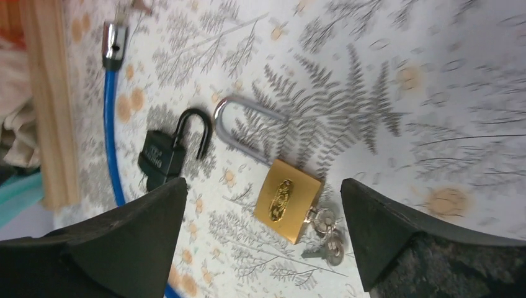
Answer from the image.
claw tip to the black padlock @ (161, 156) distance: 18.2 cm
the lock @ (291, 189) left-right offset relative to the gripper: Right: 2.1 cm
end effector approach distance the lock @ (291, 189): 3.3 cm
